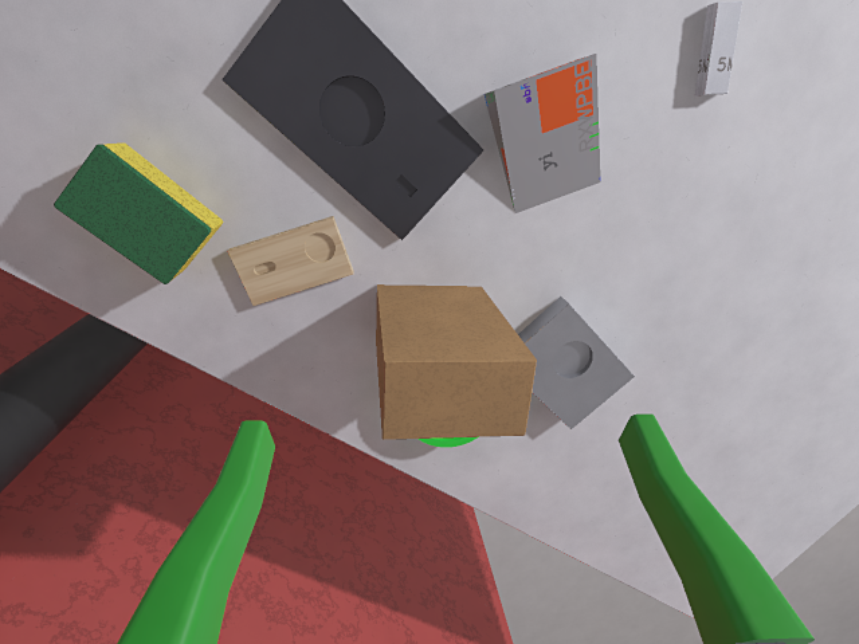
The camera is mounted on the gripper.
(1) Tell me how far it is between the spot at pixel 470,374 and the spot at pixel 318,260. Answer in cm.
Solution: 17.7 centimeters
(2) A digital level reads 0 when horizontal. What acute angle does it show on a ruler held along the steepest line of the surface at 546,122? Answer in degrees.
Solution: 18°
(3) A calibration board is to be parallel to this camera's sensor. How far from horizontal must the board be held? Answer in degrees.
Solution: 23°
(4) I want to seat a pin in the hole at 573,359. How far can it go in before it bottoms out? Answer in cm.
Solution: 0.6 centimeters
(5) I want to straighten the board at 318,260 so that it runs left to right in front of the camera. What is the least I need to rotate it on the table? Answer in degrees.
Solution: 16°
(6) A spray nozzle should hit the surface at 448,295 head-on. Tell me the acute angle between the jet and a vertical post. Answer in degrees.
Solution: 90°
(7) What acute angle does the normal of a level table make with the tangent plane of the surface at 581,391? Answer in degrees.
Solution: 90°
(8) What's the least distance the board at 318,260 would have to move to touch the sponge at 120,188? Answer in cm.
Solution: 1.5 centimeters
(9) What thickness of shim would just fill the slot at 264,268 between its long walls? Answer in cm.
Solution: 0.8 centimeters
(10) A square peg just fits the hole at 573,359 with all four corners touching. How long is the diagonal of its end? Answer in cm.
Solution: 3.8 centimeters
